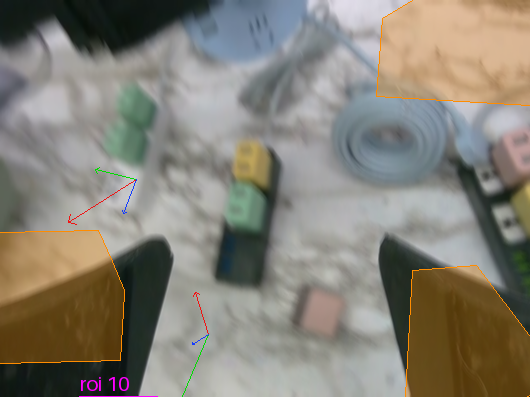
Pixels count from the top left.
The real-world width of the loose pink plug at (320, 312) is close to 51mm.
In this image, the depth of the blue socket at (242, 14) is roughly 270mm.
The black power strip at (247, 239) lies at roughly 390mm from the camera.
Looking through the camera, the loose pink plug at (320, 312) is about 350mm away.
